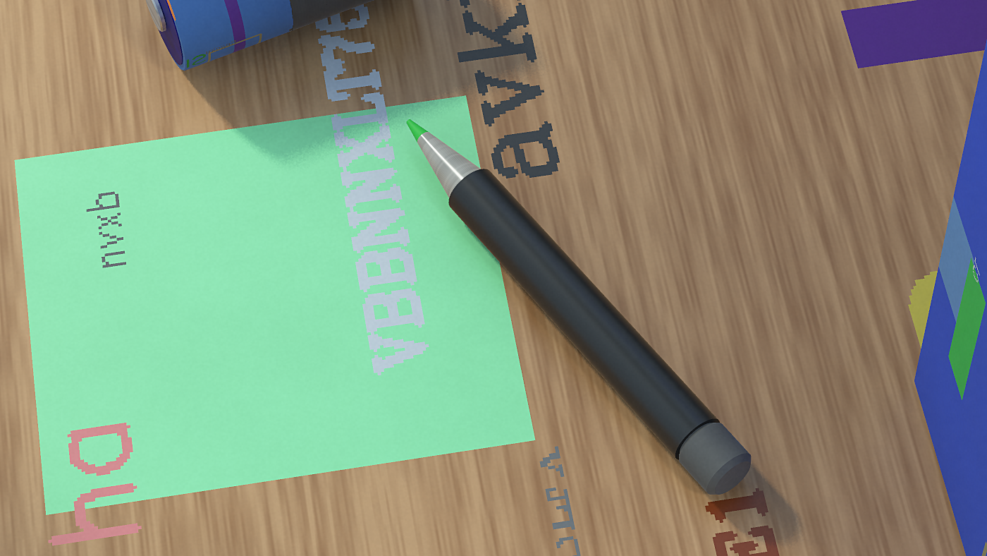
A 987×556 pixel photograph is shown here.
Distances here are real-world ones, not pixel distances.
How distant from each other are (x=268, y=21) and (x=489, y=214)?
0.195ft

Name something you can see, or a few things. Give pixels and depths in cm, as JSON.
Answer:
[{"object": "pen", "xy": [589, 319], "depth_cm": 49.7}]

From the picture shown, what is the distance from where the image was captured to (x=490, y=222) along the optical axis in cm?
51.0

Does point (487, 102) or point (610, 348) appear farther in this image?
point (487, 102)

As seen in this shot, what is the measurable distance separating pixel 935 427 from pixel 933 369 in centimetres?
1.1

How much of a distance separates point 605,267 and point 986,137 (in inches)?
4.19

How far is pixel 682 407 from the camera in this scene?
48.7cm

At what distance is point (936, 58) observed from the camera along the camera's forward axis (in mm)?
540

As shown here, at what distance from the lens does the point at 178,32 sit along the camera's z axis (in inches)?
20.61

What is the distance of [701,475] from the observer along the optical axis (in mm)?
483

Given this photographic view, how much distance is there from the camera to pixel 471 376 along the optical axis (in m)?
0.50

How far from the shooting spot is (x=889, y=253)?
51.6 centimetres

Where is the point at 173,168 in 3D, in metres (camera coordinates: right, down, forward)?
(-0.061, -0.021, 0.529)

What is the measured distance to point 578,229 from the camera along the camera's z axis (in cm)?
52.0

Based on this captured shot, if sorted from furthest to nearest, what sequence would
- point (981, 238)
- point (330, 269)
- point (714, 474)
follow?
point (330, 269)
point (714, 474)
point (981, 238)

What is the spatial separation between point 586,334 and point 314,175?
0.07 metres

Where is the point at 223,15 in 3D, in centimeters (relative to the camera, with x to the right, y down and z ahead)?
(-5.1, -4.9, 52.5)
